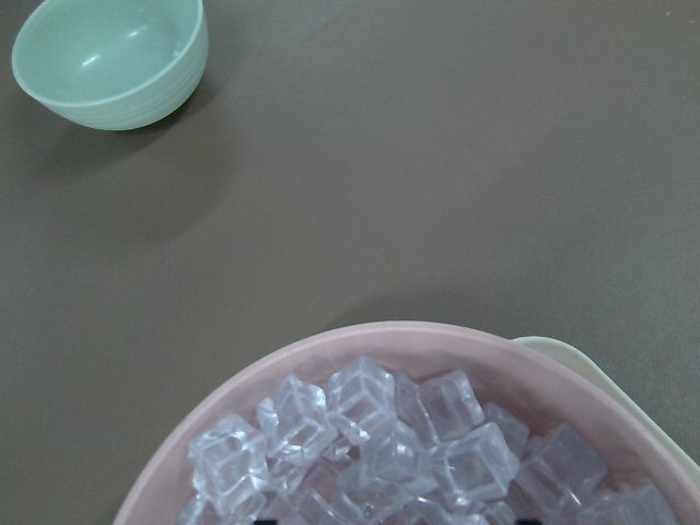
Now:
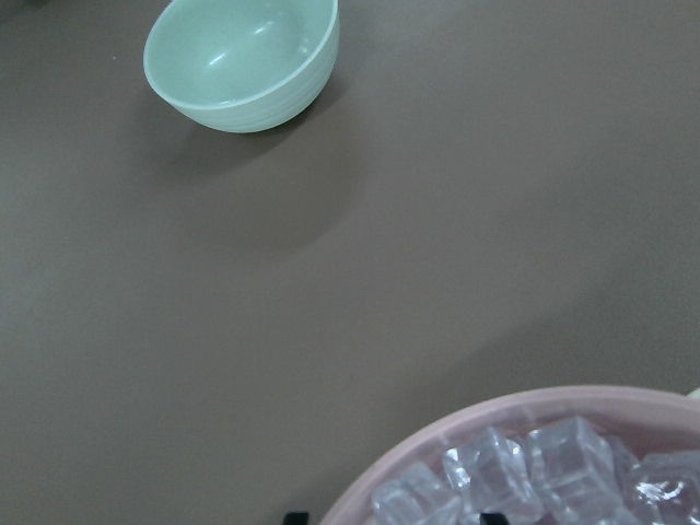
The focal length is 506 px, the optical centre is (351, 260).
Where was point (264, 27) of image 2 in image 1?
[139, 31]
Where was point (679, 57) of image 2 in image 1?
[503, 68]
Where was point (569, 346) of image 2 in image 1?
[405, 314]
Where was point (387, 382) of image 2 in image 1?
[249, 356]
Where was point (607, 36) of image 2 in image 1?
[447, 49]
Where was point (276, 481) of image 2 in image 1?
[143, 454]
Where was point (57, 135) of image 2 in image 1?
out of view
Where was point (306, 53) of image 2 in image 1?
[177, 55]
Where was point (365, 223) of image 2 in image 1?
[233, 214]
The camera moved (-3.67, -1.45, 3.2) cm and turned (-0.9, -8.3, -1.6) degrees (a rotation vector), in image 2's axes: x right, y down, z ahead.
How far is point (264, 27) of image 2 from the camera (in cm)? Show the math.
Same point in image 1: (139, 31)
Lens distortion: small
Without the rotation = (139, 31) rotated by (0.9, 8.3, 1.6) degrees = (226, 28)
Shift in x = 226 - 264 = -38 px
Pixels from centre = 226 - 351 = -125 px
Depth = (focal length · move right - pixels from centre · move ahead) / shift = (506 · (-3.67) - (-125) · 3.2) / (-38) = (-1857.02 - (-400)) / (-38) = -1457.02 / (-38) = 38.3 cm
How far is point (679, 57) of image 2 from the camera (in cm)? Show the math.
Same point in image 1: (503, 68)
Lens distortion: small
Without the rotation = (503, 68) rotated by (0.9, 8.3, 1.6) degrees = (594, 53)
Shift in x = 594 - 679 = -85 px
Pixels from centre = 594 - 351 = 243 px
Depth = (focal length · move right - pixels from centre · move ahead) / shift = (506 · (-3.67) - 243 · 3.2) / (-85) = (-1857.02 - 777.6) / (-85) = -2634.62 / (-85) = 31.0 cm
